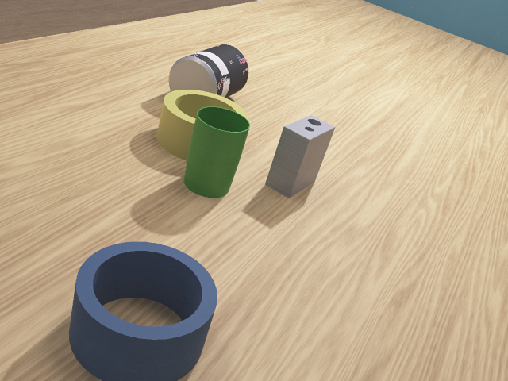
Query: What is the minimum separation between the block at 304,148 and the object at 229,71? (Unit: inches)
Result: About 6 in
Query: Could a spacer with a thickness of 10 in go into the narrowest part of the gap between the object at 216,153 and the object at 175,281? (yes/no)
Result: No
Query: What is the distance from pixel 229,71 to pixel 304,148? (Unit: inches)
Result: About 9 in
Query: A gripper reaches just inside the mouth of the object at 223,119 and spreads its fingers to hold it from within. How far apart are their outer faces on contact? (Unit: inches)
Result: About 2 in
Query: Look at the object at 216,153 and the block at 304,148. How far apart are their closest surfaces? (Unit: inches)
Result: About 2 in
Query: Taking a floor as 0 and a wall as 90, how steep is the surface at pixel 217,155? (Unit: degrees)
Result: About 89 degrees
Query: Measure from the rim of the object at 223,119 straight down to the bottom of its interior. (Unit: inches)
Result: About 3 in
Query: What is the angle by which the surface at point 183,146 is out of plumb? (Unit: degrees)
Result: About 0 degrees
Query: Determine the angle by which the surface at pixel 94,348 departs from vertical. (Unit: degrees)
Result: About 0 degrees
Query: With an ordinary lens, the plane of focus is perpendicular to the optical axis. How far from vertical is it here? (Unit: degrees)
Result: About 30 degrees
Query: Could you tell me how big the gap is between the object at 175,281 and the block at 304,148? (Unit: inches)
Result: About 9 in
